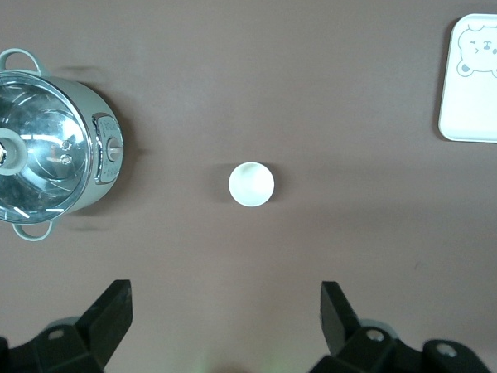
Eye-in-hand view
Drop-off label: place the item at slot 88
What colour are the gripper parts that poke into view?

The gripper parts are black.

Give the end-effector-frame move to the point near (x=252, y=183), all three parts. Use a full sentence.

The gripper-frame move from the fingertips to the point near (x=252, y=183) is 2.0 cm to the right, 1.9 cm up and 38.5 cm forward.

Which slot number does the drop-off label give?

Slot 88

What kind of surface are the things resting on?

A plain greyish-beige surface

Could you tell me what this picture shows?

It shows a pale electric pot with a clear lid, a small round white object and part of a white board with a bear drawing, with two black gripper parts at the bottom edge.

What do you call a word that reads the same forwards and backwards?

A palindrome

